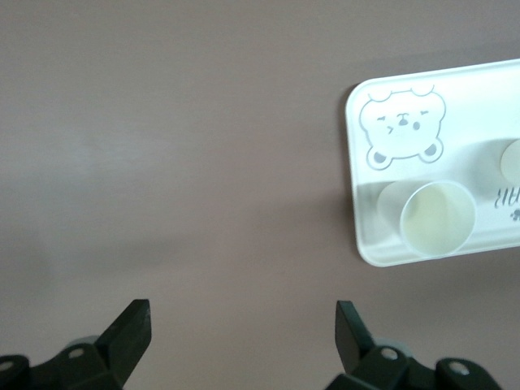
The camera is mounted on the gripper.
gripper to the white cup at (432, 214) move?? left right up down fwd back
8.1 inches to the right, 1.0 inches up, 7.9 inches forward

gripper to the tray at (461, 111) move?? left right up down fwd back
9.6 inches to the right, 5.7 inches up, 8.5 inches forward

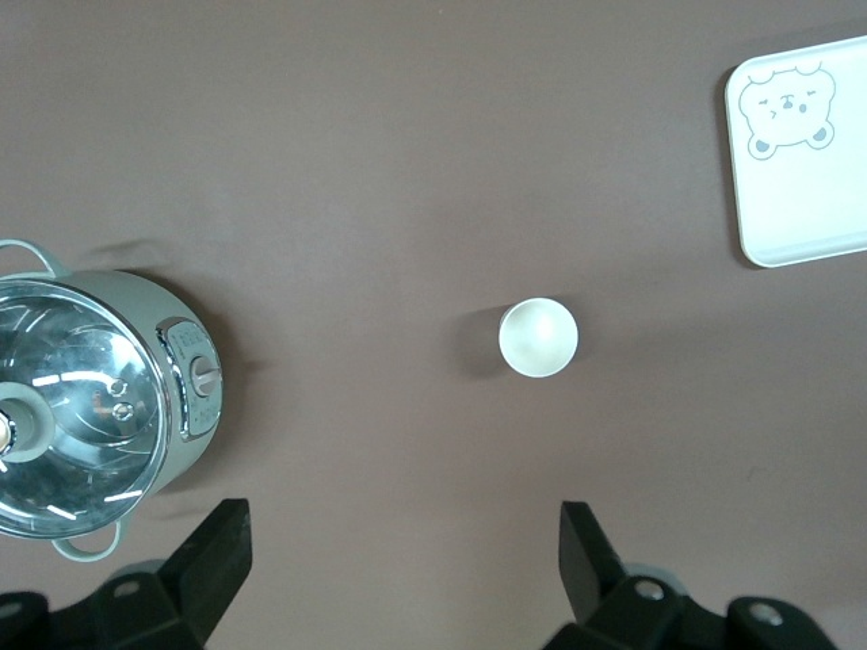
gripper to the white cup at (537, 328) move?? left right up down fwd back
4.3 inches to the right, 1.3 inches up, 14.3 inches forward

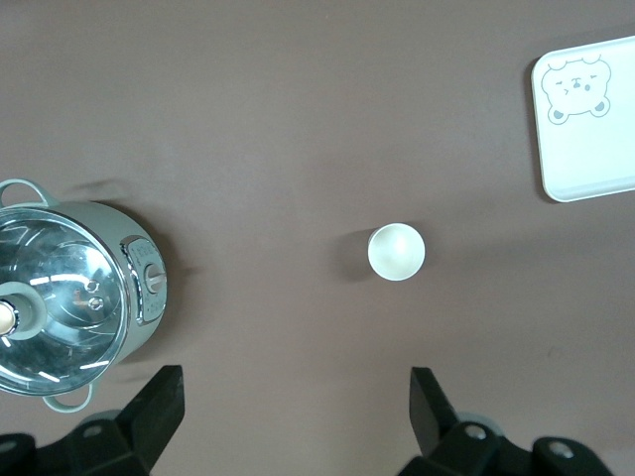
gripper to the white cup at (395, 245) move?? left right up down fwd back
4.4 inches to the right, 1.0 inches up, 14.5 inches forward

